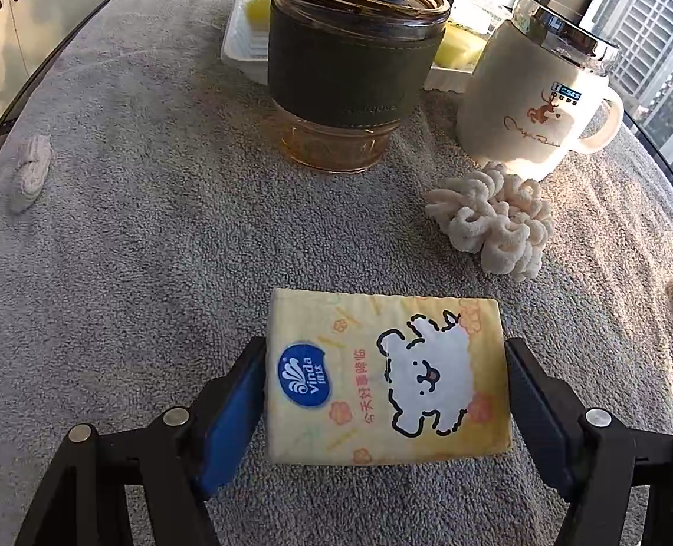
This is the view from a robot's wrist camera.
From the viewpoint of this photo, the tissue pack at pixel <385, 373> is 10 cm away.
Between the spot at pixel <213, 469> and the tray at pixel <237, 43>, the one that lies farther from the camera is the tray at pixel <237, 43>.
The spot at pixel <274, 365> has a depth from the camera of 10 cm.
The straight-line distance between the tray at pixel <237, 43> and the spot at pixel <236, 297> is 20 cm.
The depth at the spot at pixel <353, 533> is 12 cm.
As the crow flies, the tissue pack at pixel <385, 373> to the spot at pixel <353, 533> is 8 cm.
Looking through the camera, the spot at pixel <229, 125> is about 22 cm away.
The z-distance from the camera to the spot at pixel <307, 48> is 14 cm.
